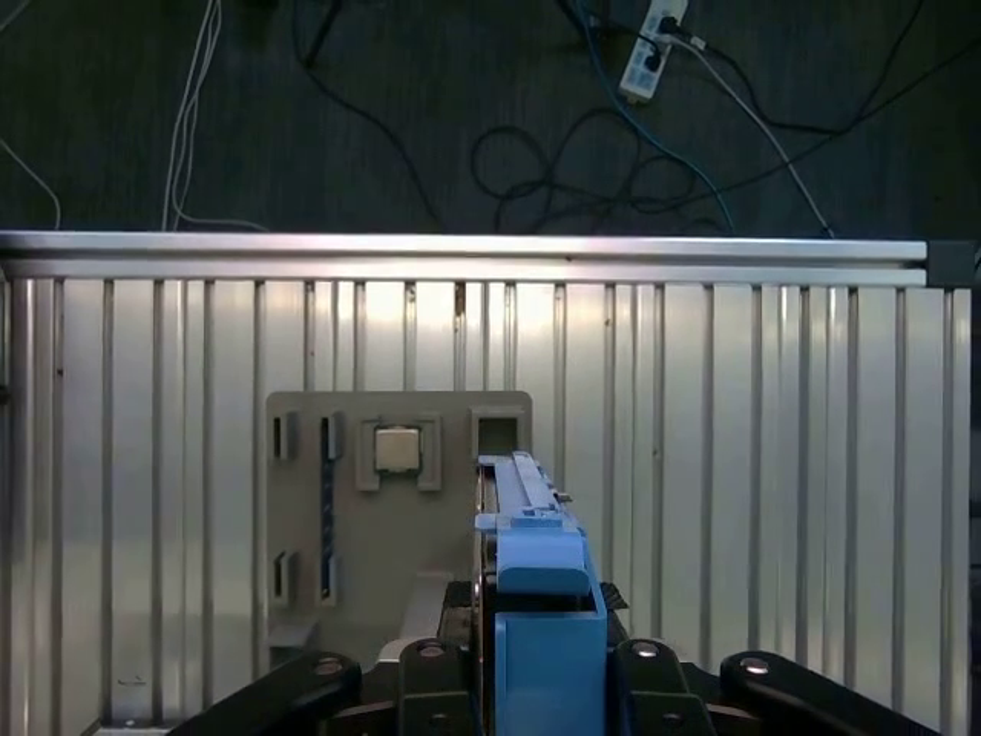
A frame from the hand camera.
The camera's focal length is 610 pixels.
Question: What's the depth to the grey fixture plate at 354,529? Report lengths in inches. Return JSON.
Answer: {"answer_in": 18.7}

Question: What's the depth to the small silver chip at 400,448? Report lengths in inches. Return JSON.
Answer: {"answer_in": 18.2}

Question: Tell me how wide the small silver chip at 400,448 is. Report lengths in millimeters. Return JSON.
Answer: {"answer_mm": 35}

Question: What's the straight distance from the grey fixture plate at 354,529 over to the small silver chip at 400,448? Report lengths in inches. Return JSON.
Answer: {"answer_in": 3.0}

